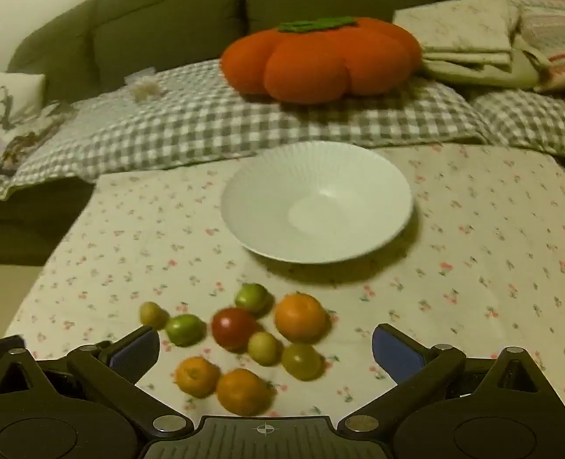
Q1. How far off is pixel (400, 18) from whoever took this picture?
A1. Roughly 72.4 cm.

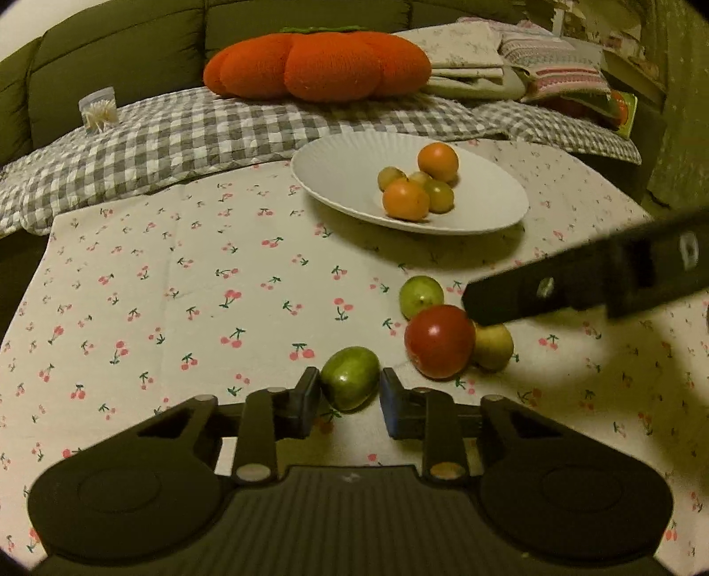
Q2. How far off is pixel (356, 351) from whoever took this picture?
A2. Roughly 15.2 cm.

